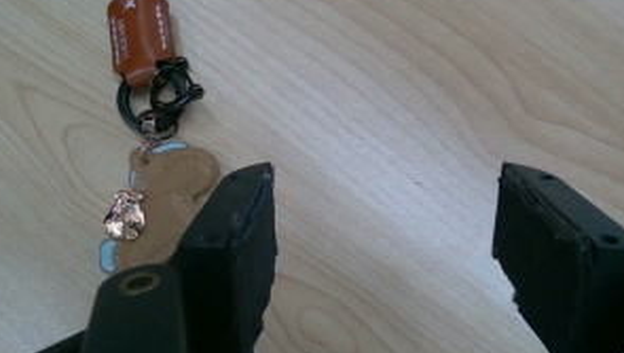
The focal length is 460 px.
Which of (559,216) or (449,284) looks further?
(449,284)

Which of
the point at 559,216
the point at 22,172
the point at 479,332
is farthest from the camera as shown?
the point at 22,172

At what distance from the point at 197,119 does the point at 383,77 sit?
0.08 meters

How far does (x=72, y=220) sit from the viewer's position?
0.18 m

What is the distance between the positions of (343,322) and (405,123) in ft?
0.27

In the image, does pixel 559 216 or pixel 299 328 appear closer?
pixel 559 216

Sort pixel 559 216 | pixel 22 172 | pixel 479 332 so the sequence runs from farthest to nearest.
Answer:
pixel 22 172 > pixel 479 332 > pixel 559 216

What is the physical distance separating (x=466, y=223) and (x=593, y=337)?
0.11 metres

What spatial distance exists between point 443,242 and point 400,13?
10.1 centimetres

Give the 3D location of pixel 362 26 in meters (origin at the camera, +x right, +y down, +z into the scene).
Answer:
(0.022, -0.065, 0.198)

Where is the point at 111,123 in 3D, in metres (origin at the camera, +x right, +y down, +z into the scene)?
(-0.081, -0.022, 0.193)

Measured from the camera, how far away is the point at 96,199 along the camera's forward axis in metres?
0.19

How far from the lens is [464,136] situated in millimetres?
185

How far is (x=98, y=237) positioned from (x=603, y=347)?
170mm

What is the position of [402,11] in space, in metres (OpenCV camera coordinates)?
(0.040, -0.073, 0.199)

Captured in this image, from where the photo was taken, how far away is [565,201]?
79 millimetres

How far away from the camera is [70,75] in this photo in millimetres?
199

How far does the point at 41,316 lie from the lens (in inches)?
6.94

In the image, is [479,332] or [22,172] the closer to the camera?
[479,332]

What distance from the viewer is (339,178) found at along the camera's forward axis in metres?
0.18

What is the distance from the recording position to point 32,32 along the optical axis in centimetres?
20.4

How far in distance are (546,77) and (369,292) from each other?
0.12m

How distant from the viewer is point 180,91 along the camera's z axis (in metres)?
0.19
